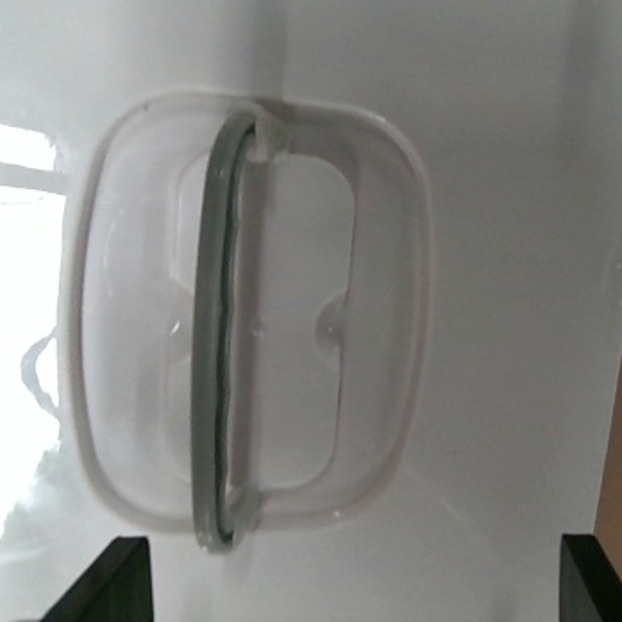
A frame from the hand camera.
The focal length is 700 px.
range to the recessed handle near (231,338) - 24.9 centimeters
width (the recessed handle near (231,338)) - 12.7 centimeters
